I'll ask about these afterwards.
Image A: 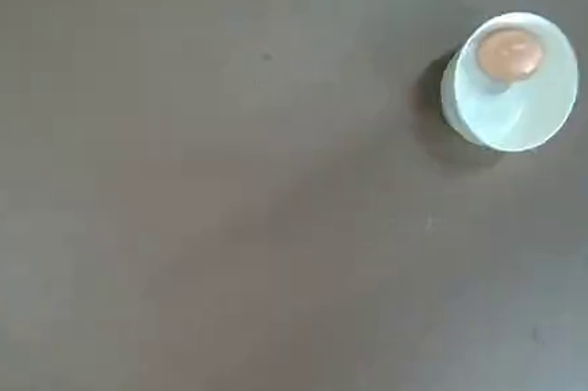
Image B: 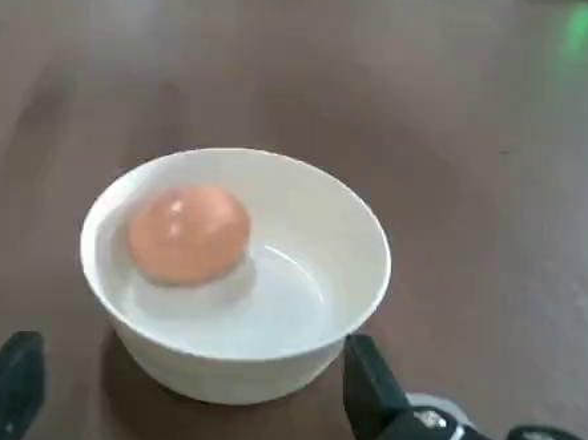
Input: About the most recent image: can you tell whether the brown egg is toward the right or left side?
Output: Left
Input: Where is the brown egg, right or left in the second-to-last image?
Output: Right
